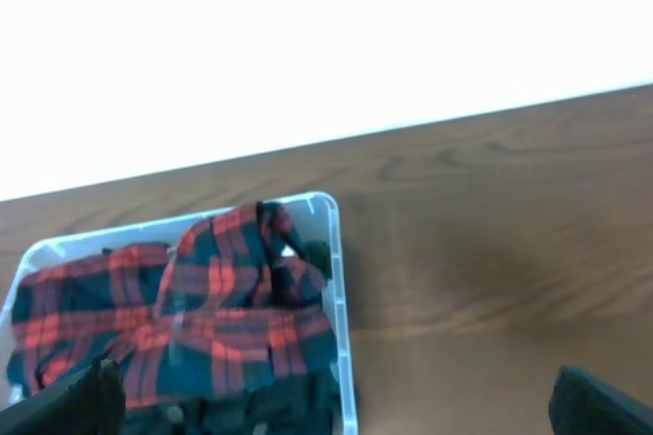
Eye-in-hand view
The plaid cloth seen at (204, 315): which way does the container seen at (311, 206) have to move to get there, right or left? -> left
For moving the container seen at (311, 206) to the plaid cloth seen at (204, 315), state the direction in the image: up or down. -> down
